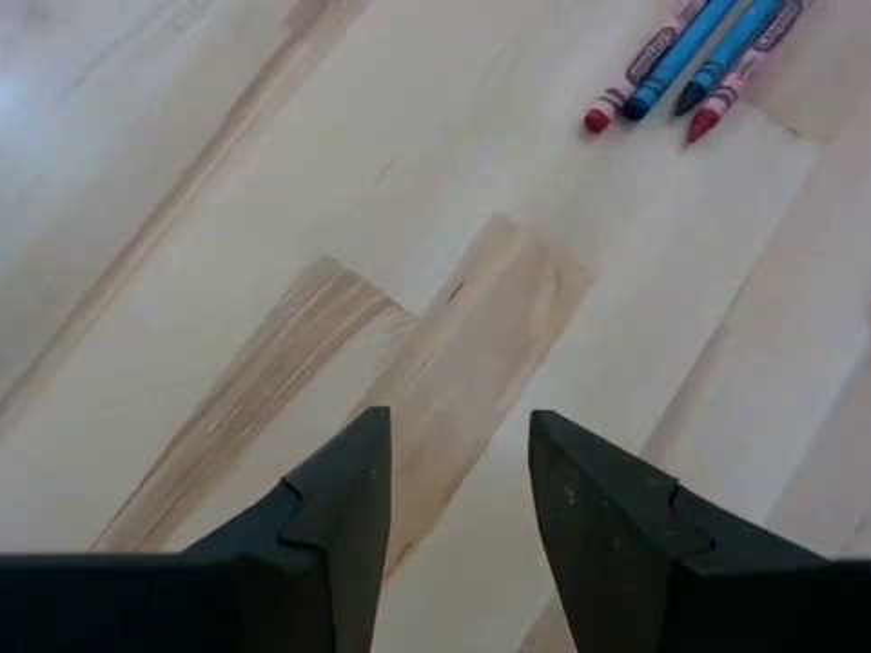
Work out how much the end effector should move sideways and vertically to point at the blue crayon near (668, 69). (in inches) Format: JSON Count right and down as positive.
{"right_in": 3, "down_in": -3}
How far from the tips of my gripper is the pink crayon near (608, 106) (inches)? Format: JSON
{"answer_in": 6}
gripper pushed 8 inches where it points... still short of the blue crayon near (668, 69)? Format: JSON
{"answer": false}
